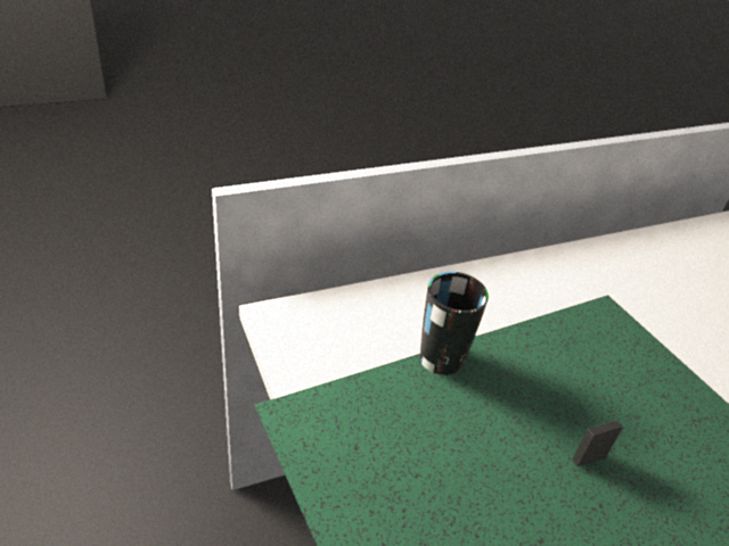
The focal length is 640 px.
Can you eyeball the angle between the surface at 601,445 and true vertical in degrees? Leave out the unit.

0

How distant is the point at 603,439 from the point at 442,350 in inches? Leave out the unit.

9

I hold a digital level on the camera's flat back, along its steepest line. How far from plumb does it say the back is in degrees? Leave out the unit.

39

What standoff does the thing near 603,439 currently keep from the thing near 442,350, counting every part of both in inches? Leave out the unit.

7

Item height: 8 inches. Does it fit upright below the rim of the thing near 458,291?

no

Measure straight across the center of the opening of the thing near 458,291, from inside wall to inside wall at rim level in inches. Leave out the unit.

3

